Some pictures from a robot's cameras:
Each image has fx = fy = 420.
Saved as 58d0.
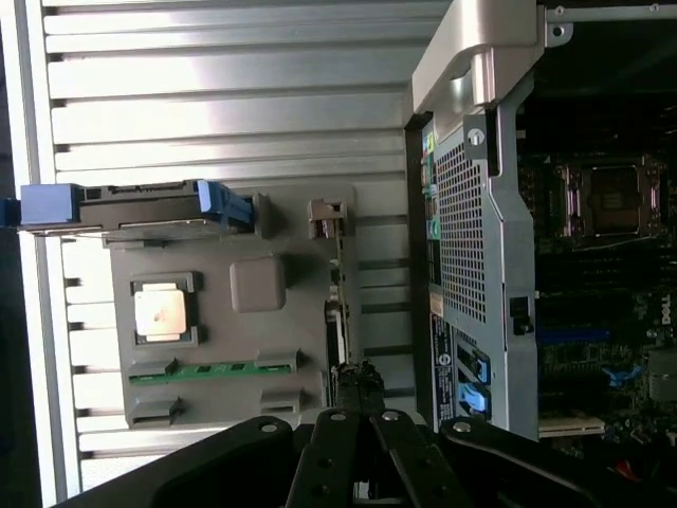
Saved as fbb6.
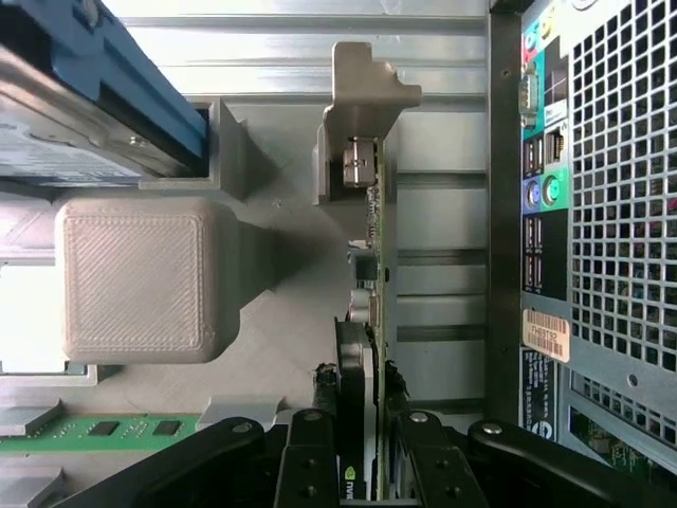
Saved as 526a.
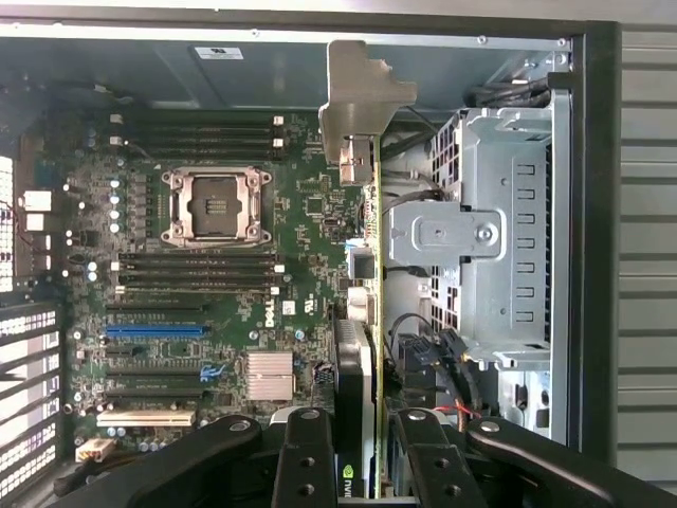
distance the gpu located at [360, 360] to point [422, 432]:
1.4 inches.
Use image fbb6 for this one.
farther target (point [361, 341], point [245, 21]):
Point [245, 21].
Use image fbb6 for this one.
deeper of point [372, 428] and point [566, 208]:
Point [566, 208].
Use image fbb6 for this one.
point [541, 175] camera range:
7.2 inches.
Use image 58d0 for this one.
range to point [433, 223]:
13.5 inches.
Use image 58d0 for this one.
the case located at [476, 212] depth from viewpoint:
9.7 inches.
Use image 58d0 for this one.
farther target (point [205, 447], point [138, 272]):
Point [138, 272].
